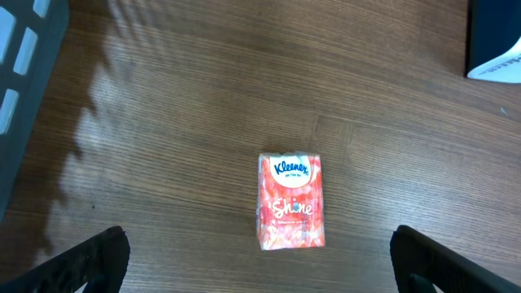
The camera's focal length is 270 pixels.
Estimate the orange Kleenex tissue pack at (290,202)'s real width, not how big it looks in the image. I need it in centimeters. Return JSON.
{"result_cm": 5.1}
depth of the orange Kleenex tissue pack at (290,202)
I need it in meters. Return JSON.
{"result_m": 0.206}
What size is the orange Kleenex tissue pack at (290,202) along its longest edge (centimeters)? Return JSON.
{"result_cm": 7.4}
